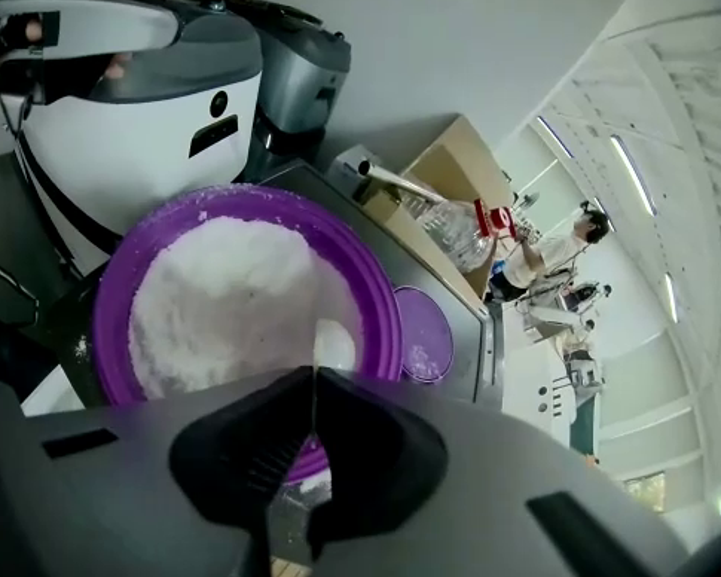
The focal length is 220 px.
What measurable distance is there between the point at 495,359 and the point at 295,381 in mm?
1233

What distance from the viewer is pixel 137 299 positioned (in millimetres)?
92

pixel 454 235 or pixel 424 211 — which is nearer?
pixel 454 235

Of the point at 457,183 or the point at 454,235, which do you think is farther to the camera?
the point at 457,183

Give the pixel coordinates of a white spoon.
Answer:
(333, 347)

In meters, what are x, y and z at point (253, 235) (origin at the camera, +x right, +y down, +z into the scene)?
(-0.074, -0.036, 0.142)

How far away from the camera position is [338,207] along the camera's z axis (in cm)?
43.0

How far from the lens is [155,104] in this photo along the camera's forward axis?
0.546ft

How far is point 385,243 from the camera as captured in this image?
46.0cm

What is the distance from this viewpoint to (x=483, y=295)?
0.812m

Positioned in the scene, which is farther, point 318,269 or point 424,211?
point 424,211

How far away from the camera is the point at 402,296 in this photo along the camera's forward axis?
1.305ft

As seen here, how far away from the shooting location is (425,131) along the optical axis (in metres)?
1.033

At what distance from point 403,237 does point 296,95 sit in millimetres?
658

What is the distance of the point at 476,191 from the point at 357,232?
2.887 ft

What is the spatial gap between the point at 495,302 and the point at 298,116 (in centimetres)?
144.3

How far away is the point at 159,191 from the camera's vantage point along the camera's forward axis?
28.1 centimetres

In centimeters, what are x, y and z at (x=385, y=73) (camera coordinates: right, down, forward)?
(17.9, -107.3, 85.6)
